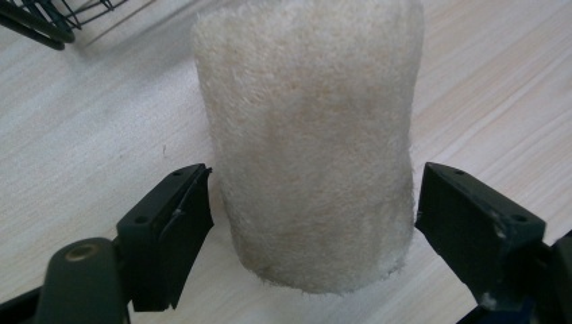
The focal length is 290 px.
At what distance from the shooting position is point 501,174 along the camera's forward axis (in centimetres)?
15.2

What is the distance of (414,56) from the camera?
0.199 feet

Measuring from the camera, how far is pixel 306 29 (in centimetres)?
6.1

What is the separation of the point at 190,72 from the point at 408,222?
0.10 m

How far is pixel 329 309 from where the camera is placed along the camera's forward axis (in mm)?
144

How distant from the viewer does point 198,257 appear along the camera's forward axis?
12.8cm

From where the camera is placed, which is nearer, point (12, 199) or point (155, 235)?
point (155, 235)

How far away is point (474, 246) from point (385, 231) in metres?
0.02

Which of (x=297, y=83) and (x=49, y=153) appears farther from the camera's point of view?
(x=49, y=153)

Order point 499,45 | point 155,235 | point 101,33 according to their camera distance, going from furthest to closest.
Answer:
point 499,45 > point 101,33 > point 155,235

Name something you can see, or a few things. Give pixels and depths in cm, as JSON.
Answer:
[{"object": "cream fuzzy roll", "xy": [306, 142], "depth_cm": 6.8}]

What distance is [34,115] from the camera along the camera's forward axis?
0.359 feet

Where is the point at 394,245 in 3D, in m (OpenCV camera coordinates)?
(0.028, 0.021, 0.075)

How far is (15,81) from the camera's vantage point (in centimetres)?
10.7

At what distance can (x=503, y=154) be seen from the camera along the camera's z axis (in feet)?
0.49

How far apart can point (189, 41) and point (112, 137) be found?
4.9cm

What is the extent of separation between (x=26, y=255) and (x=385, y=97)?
0.475ft

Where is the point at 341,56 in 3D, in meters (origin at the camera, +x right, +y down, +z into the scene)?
(0.012, -0.023, 0.062)
